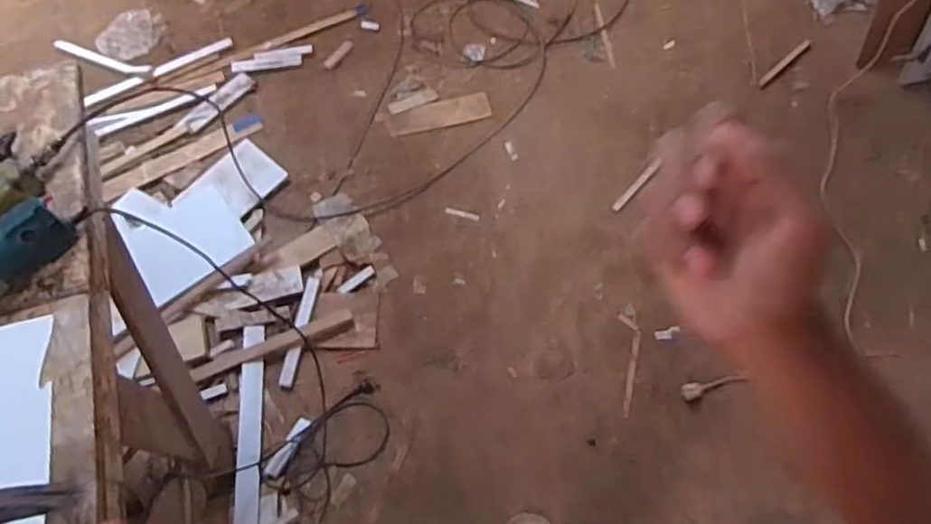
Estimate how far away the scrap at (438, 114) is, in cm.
192.8
